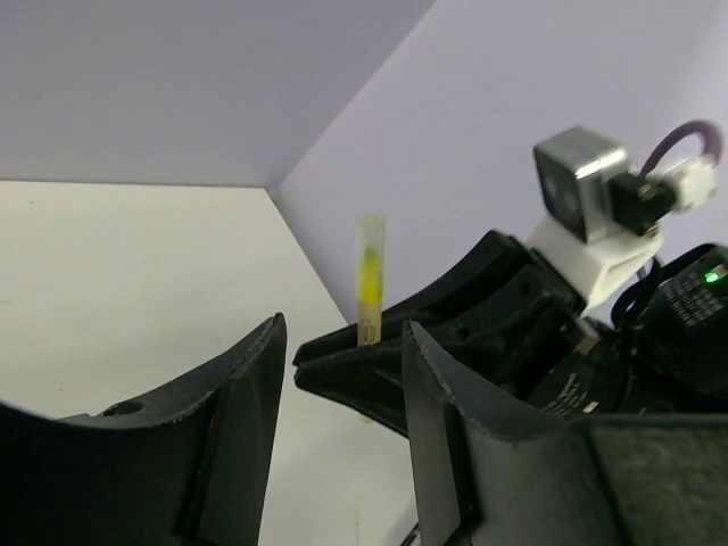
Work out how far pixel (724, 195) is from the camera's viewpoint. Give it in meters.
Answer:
0.581 metres
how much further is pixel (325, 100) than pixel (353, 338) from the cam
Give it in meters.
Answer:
0.604 metres
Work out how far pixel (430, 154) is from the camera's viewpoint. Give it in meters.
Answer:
0.794 metres
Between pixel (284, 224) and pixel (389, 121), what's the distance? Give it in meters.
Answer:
0.301 metres
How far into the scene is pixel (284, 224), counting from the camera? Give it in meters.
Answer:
0.939 metres
